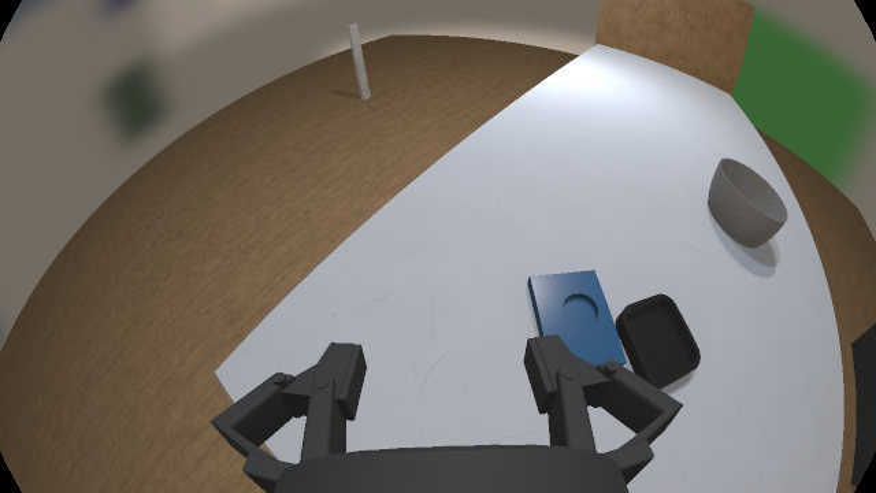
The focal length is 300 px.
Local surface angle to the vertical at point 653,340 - 90°
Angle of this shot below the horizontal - 49°
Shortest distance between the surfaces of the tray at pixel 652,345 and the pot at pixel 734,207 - 16.8 centimetres
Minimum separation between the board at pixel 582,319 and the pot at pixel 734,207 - 21.4 centimetres
